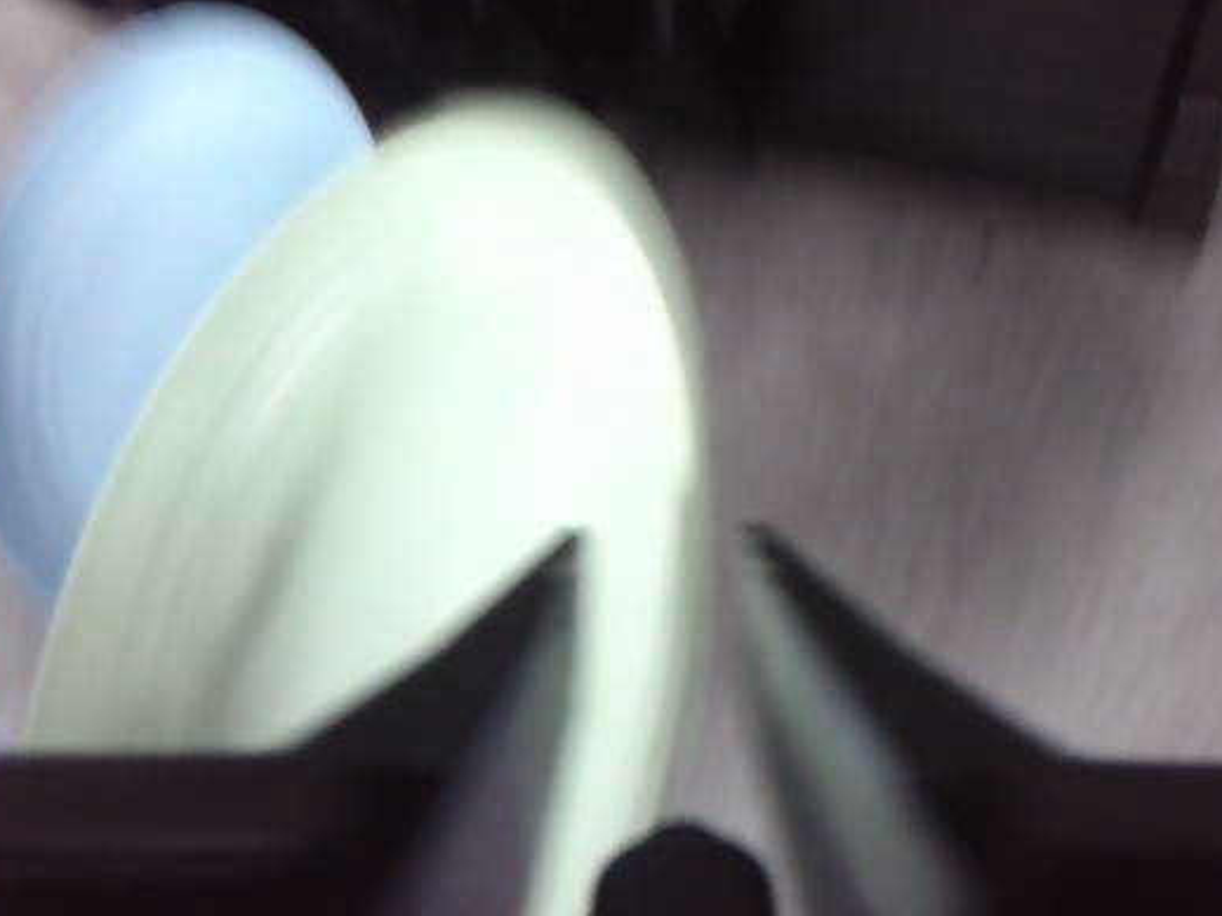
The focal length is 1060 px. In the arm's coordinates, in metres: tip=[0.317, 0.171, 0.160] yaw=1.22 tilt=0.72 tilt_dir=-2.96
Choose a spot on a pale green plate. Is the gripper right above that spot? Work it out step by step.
Pale green plate: at (446, 375)
Spot straight below the gripper: (906, 578)
Offset right in the picture ≈ -0.061 m
Offset up in the picture ≈ 0.035 m
Picture right, in the arm's axes = (cos(yaw), sin(yaw)) = (cos(1.22), sin(1.22)) = (0.344, 0.939)
Picture up, in the arm's axes = (-sin(yaw), cos(yaw)) = (-0.939, 0.344)
Move = offset right × picture right + offset up × picture up = -0.061 × (0.344, 0.939) + 0.035 × (-0.939, 0.344) = (-0.054, -0.045) m
Goal = tip + move = (0.317, 0.171) + (-0.054, -0.045) = (0.263, 0.126) m
Length of the move = √((-0.054)² + (-0.045)²) = 0.070 m
Lined up (within 0.02 m)? 0.070 ≥ 0.02, so no
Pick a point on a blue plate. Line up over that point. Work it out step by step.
Blue plate: at (194, 128)
Spot straight below the gripper: (906, 578)
Offset right in the picture ≈ -0.247 m
Offset up in the picture ≈ 0.159 m
Picture right, in the arm's axes = (cos(yaw), sin(yaw)) = (cos(1.22), sin(1.22)) = (0.344, 0.939)
Picture up, in the arm's axes = (-sin(yaw), cos(yaw)) = (-0.939, 0.344)
Move = offset right × picture right + offset up × picture up = -0.247 × (0.344, 0.939) + 0.159 × (-0.939, 0.344) = (-0.234, -0.177) m
Goal = tip + move = (0.317, 0.171) + (-0.234, -0.177) = (0.083, -0.006) m
Length of the move = √((-0.234)² + (-0.177)²) = 0.293 m
Lined up already (within 0.02 m)? 0.293 ≥ 0.02, so no
